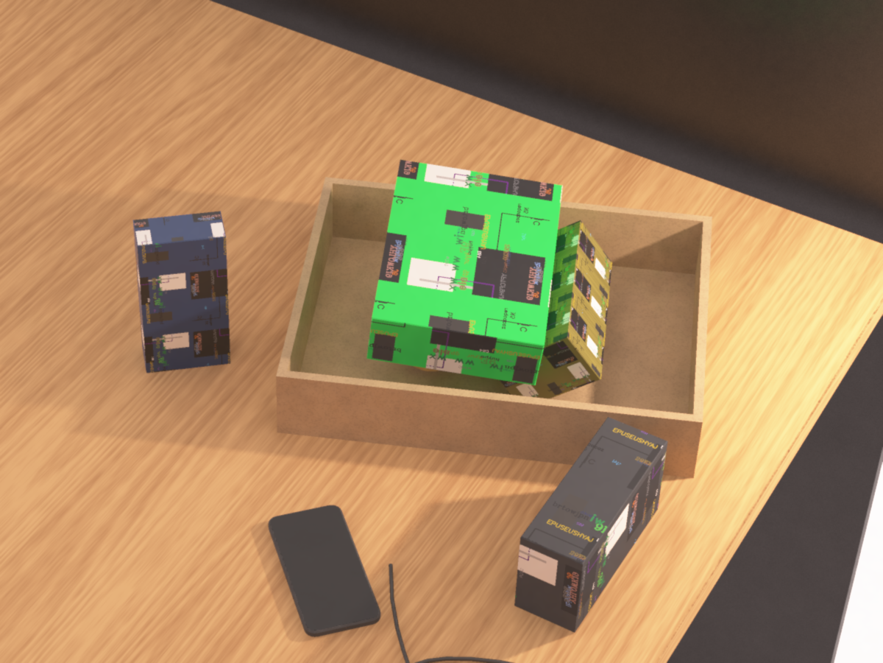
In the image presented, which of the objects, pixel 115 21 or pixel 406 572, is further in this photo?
pixel 115 21

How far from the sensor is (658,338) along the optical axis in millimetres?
2291

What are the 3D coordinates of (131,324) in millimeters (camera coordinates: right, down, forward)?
(-312, -7, 2282)

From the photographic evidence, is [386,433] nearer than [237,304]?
Yes

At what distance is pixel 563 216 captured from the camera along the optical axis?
91.86 inches

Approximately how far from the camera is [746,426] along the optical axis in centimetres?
220.7

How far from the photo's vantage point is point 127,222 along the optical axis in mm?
2398

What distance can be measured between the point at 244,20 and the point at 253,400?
638 mm

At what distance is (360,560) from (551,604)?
181mm

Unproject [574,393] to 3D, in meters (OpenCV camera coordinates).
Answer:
(0.130, 0.061, 2.228)

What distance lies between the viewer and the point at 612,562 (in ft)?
6.689

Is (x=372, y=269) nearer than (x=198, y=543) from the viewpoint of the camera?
No

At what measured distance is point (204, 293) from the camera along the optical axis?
2175 mm

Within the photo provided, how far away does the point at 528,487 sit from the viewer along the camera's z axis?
84.14 inches

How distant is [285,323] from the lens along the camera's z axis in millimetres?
2291

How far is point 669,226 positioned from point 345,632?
589mm

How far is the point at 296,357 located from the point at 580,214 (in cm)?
34.7
